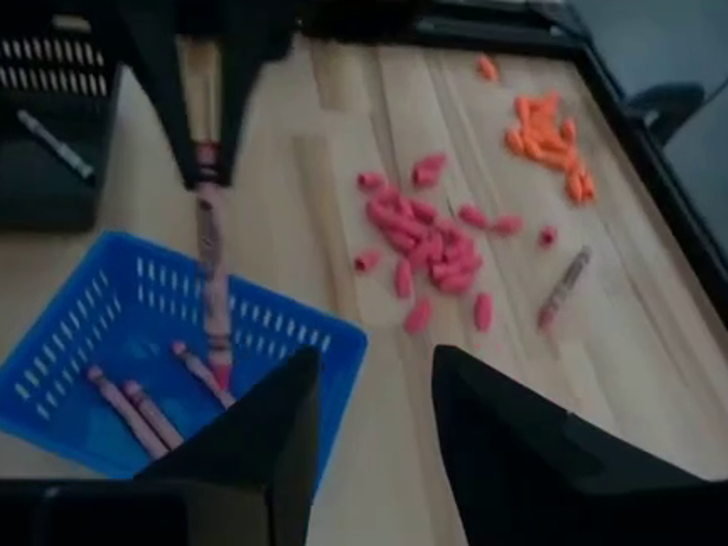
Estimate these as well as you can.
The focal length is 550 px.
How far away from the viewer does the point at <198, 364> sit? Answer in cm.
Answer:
Approx. 30.7 cm
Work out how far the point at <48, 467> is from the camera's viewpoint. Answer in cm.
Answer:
Approx. 26.7 cm
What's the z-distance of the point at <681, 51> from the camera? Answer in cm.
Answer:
Approx. 251.2 cm
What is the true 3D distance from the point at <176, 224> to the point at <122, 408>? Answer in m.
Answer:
Approx. 0.135 m
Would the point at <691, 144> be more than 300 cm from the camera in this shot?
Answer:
No
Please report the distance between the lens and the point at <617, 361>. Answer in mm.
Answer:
Approx. 397 mm
